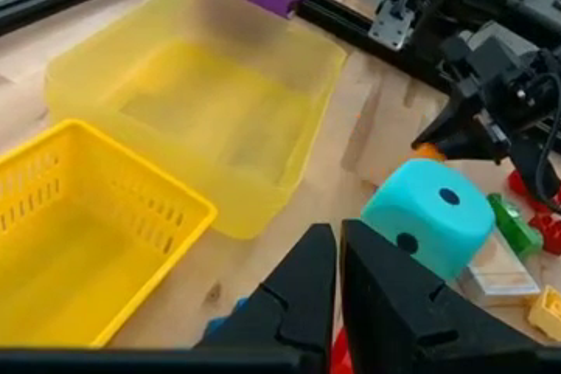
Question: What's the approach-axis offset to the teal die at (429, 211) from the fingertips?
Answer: The forward distance from the fingertips along the approach axis to the teal die at (429, 211) is 17.6 cm.

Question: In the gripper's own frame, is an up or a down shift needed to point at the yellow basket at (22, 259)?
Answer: In the gripper's frame, the vertical direction toward the yellow basket at (22, 259) is down.

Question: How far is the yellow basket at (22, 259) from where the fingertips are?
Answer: Distance from the claw tips to the yellow basket at (22, 259) is estimated at 25.8 cm.

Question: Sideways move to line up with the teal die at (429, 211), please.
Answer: The left/right gap between the gripper fingers and the teal die at (429, 211) measures 7.3 cm right.

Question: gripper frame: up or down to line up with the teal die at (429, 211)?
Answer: To aim directly at the teal die at (429, 211), the end effector must shift, in its own frame, down.

